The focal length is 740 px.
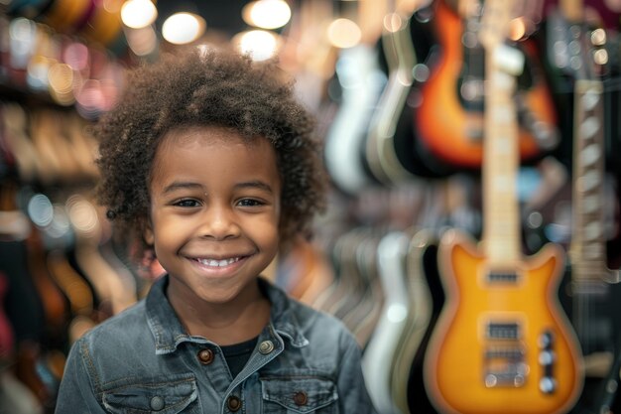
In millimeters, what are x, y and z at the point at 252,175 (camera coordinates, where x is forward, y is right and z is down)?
(1262, -99, -54)

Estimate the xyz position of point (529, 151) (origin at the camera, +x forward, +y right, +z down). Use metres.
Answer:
(2.15, 0.64, -0.16)

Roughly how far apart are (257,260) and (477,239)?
1086 millimetres

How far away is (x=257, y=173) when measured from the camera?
1.27 metres

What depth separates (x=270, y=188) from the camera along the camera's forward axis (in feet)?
4.26

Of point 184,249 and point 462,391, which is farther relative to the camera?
point 462,391

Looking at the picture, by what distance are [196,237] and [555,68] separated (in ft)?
4.45

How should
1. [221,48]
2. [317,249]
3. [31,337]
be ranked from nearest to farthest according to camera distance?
[221,48]
[31,337]
[317,249]

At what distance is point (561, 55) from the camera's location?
204cm

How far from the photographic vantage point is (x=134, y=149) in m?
1.33

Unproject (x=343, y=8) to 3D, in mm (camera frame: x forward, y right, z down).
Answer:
(4285, 193, -1150)

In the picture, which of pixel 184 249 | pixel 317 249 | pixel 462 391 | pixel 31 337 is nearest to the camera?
pixel 184 249

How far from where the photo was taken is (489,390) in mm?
1997

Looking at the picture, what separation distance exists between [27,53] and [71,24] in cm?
22

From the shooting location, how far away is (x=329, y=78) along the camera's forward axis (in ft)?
9.82

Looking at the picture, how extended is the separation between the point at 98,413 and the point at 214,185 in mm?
433

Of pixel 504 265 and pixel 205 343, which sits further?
pixel 504 265

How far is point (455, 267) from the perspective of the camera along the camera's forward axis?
2.07 meters

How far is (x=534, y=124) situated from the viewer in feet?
7.01

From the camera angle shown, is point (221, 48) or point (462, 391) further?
point (462, 391)

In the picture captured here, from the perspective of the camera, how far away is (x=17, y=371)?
269 cm

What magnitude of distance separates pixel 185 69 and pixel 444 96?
1064 millimetres

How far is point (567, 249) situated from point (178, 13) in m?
3.09
